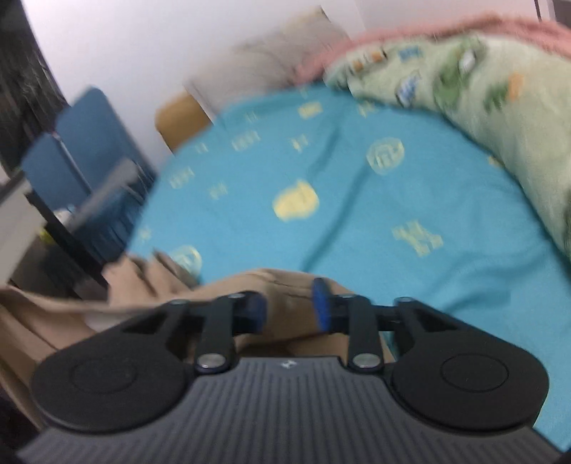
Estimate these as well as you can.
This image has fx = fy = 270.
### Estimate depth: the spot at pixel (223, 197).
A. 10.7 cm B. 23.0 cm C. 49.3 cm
C

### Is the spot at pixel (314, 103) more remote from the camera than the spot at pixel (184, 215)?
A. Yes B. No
A

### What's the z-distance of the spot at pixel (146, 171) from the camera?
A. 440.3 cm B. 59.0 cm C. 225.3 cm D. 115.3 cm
D

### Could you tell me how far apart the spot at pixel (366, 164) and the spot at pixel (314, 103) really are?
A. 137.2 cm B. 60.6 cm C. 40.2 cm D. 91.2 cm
C

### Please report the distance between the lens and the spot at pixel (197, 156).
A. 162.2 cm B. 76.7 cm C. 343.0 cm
B

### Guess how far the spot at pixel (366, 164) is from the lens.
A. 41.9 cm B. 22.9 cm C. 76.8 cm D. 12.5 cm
A

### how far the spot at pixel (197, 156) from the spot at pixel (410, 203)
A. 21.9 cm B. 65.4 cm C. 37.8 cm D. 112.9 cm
B

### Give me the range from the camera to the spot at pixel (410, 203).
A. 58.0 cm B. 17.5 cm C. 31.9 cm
C

